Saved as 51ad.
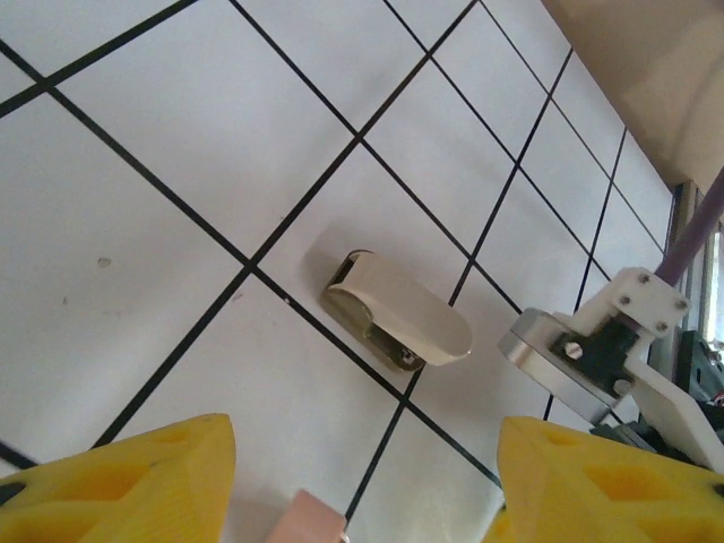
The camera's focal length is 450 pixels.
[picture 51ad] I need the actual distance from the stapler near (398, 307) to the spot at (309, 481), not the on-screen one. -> ~3.2in
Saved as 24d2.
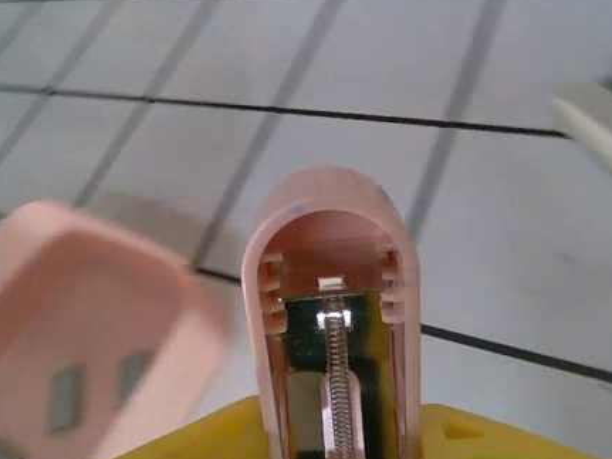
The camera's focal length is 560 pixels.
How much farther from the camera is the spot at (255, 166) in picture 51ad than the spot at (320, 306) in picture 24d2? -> 5.1in
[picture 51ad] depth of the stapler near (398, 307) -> ~7.7in
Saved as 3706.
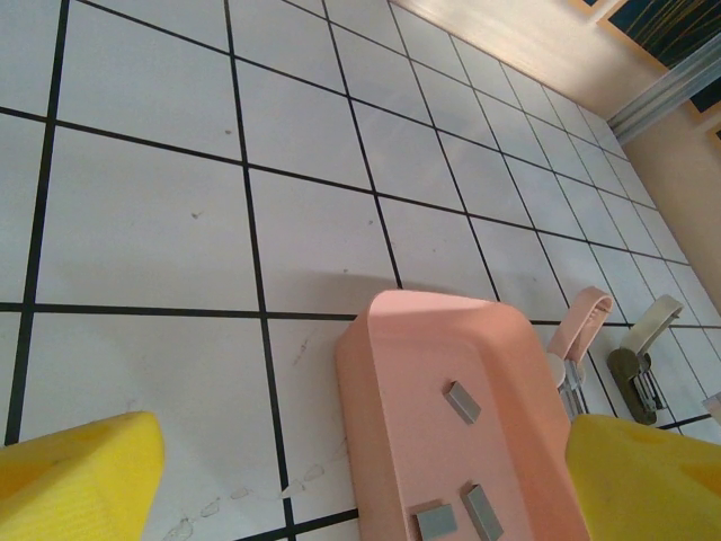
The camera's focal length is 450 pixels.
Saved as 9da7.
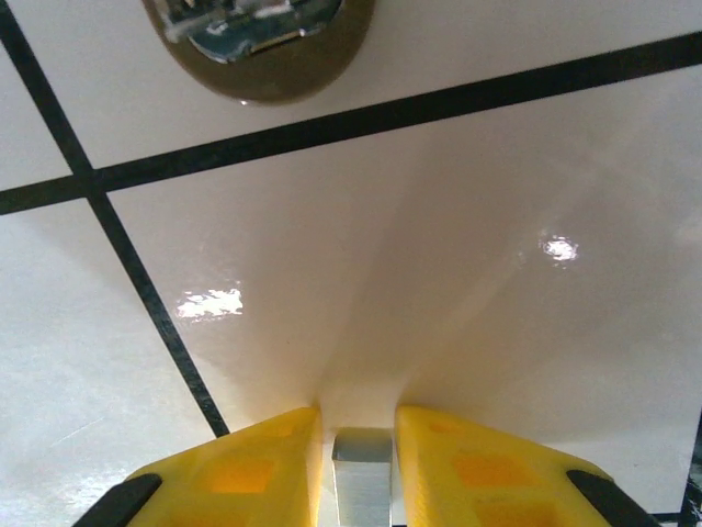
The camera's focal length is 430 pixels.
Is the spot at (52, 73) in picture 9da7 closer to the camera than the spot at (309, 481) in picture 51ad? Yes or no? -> Yes
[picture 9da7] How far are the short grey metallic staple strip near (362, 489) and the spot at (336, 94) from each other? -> ~3.2in
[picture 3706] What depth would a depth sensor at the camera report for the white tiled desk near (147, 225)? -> ~8.7in
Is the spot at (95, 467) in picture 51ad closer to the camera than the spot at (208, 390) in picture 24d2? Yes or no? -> Yes
